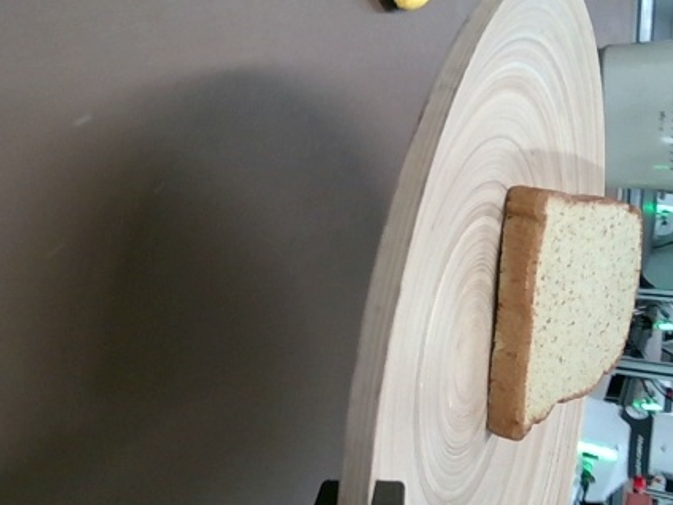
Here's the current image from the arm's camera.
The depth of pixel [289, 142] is 319 mm.
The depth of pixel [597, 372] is 331 mm.
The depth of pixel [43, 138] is 208 mm.
